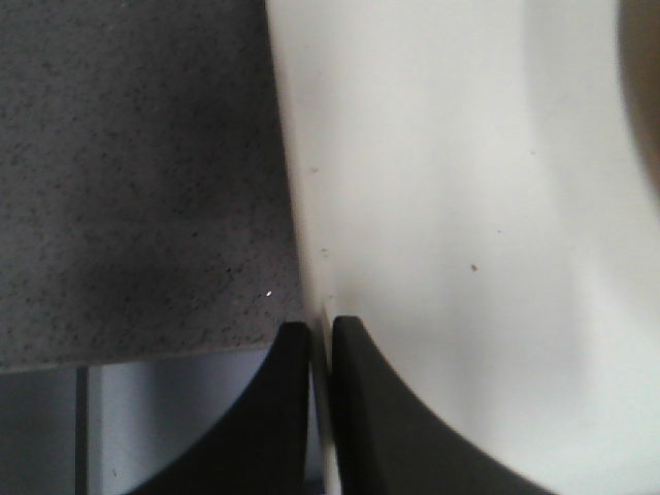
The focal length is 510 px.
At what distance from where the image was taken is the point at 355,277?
0.143 m

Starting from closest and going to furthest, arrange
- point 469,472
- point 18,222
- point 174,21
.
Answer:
point 469,472 → point 18,222 → point 174,21

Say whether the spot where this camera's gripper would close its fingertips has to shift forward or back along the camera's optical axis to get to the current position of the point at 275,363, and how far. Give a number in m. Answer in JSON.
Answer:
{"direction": "back", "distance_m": 0.027}

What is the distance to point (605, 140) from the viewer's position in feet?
0.515

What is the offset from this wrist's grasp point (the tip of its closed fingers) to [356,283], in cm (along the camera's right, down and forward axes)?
(1.0, -1.4, 2.2)

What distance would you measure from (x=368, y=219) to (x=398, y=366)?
42 mm

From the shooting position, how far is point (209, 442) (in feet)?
0.228

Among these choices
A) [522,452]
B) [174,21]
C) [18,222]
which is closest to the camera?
[522,452]

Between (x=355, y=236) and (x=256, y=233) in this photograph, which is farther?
(x=256, y=233)

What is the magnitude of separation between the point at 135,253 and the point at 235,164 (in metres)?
0.070

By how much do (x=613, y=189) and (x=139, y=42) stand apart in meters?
0.247

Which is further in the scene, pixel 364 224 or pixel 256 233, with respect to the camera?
pixel 256 233

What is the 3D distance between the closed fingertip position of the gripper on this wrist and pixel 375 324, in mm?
26

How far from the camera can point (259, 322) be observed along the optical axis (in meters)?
0.266

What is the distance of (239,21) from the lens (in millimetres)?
298

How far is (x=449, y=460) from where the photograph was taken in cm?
6.6

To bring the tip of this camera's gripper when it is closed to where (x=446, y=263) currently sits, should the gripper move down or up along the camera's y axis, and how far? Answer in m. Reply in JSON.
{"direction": "up", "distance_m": 0.019}

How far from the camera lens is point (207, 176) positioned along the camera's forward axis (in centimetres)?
27.2

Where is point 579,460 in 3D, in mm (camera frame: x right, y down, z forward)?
(71, 64, 141)

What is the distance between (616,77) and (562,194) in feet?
0.133

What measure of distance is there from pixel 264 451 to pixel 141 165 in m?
0.234

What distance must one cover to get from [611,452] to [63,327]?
23.7 centimetres

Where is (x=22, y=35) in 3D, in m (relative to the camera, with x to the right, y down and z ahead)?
(-0.167, -0.106, 0.283)

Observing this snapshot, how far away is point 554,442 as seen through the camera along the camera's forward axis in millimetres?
141

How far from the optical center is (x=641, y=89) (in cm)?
15.6

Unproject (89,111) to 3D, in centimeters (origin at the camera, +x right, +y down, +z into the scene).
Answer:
(-12.7, -6.2, 27.9)
